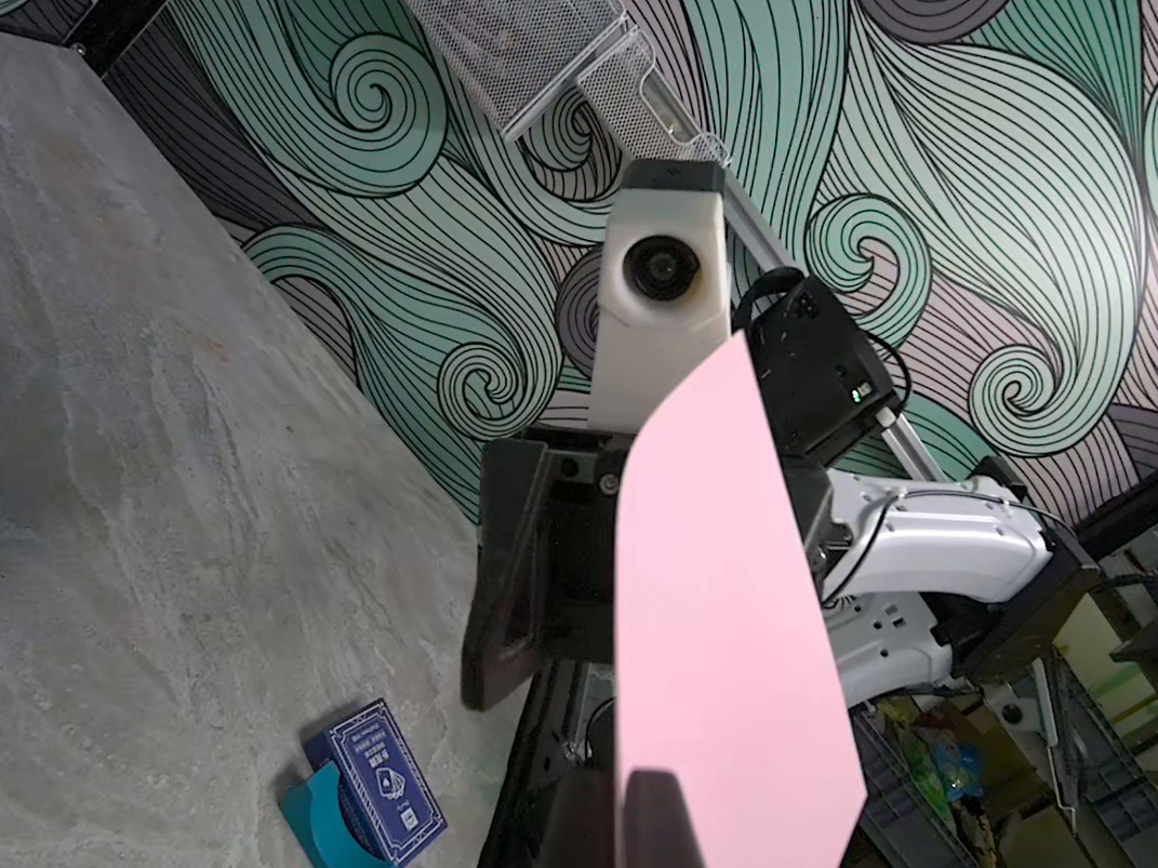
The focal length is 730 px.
Operator: Determine whether the blue box is narrower than 9 cm. Yes or no?
Robot: Yes
Operator: Give me the range from the camera to the blue box. Roughly is fine. Reply in plain English.
Robot: The blue box appears at a camera distance of 45 cm.
